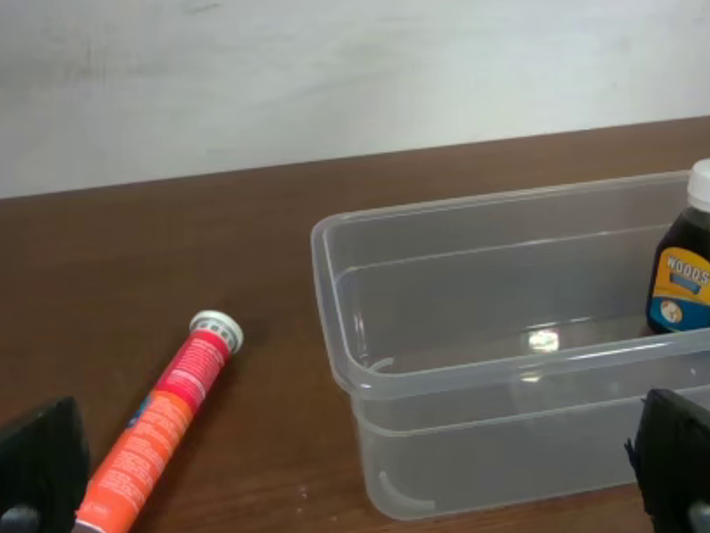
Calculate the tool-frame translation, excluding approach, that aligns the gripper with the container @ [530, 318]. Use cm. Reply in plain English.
The alignment correction needed for the container @ [530, 318] in gripper coordinates is 10.5 cm right and 14.4 cm down.
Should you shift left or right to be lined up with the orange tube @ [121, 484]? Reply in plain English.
Relative to my fingers, the orange tube @ [121, 484] is on my left.
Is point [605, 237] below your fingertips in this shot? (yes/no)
No.
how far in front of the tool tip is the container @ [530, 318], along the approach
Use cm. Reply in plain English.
For the fingertips to be even with the container @ [530, 318], the arm must advance 23.2 cm.
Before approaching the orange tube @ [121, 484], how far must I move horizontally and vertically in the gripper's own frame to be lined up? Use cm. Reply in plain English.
Aligning the claw with the orange tube @ [121, 484] in the gripper's own frame takes 11.2 cm left and 15.0 cm down.
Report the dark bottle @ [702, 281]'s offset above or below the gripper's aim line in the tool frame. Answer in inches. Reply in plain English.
The gripper's vertical error to the dark bottle @ [702, 281], expressed in its own frame, is 3.8 in down.
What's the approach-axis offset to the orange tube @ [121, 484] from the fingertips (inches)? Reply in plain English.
Only counting the approach direction, the orange tube @ [121, 484] is forward of the fingertip plane by 4.3 in.
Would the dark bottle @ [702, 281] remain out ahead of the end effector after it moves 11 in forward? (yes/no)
no
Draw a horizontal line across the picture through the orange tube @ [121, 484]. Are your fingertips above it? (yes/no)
Yes.
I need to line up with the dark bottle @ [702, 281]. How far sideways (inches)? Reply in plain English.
Laterally, the dark bottle @ [702, 281] lies away from the gripper tips by 7.4 in right.
